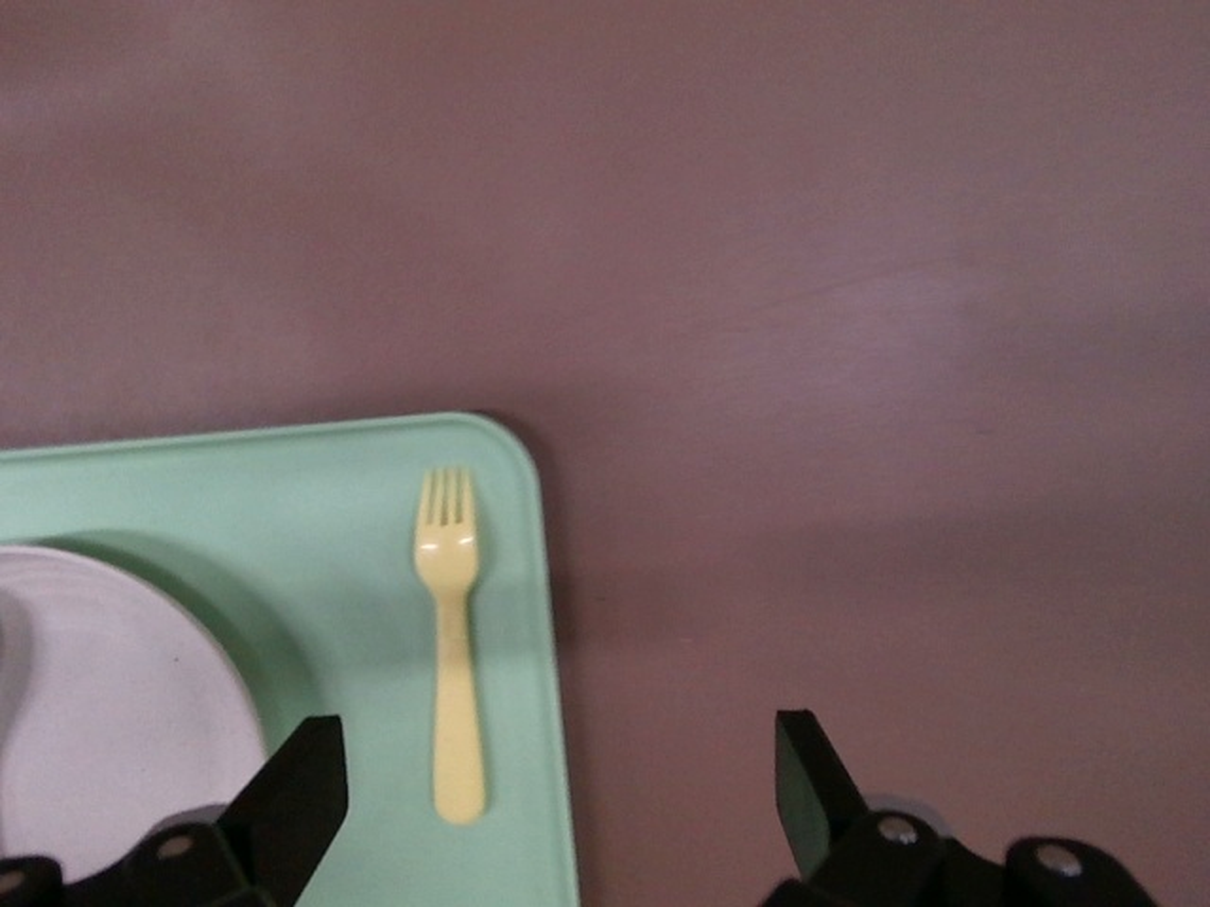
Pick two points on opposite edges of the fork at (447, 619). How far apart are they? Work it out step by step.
Actual span ≈ 15.7 cm
Edges: (443, 469), (454, 822)
Apparent span = √((454 − 443)² + (822 − 469)²) = 353 px
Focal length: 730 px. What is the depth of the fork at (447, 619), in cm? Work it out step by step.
Distance = focal length × actual span ÷ apparent span = 730 × 15.7 ÷ 353 = 32.5 cm
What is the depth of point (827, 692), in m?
0.319
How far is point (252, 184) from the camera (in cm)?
29.7
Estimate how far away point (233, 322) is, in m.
0.303
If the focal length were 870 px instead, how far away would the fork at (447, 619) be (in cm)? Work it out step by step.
Distance = focal length × actual span ÷ apparent span = 870 × 15.7 ÷ 353 = 38.7 cm
